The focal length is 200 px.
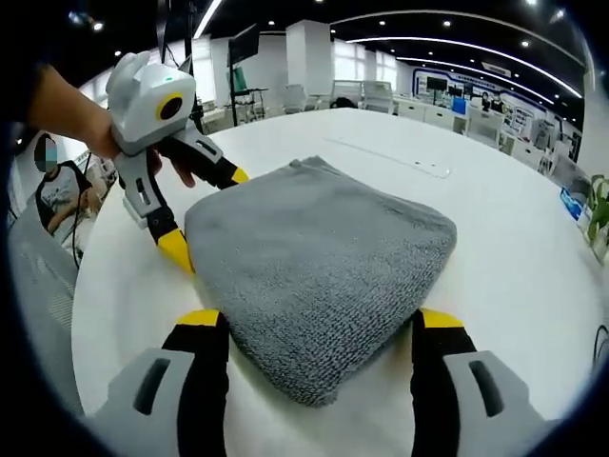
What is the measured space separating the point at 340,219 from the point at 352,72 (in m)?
6.30

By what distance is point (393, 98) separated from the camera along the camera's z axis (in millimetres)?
2308

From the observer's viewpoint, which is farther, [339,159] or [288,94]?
[288,94]

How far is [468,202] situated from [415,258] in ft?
0.67

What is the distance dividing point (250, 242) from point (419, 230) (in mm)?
118

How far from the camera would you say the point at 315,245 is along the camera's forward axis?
0.13 m

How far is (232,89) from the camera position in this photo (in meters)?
1.49

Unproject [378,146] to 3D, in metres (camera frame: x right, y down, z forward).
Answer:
(0.140, -0.168, 0.406)

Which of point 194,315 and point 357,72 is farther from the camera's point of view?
point 357,72

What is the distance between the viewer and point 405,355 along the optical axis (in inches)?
3.79

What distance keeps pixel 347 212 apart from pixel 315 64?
4722mm

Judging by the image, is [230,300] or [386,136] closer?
[230,300]

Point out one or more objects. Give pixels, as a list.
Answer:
- round white counter [534, 248]

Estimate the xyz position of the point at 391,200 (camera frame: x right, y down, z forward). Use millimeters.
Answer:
(64, -19, 159)

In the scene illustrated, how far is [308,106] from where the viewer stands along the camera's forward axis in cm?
324.7

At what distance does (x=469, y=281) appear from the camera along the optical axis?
0.431 ft

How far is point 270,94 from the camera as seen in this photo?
4.13 meters

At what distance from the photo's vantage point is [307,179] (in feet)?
0.65
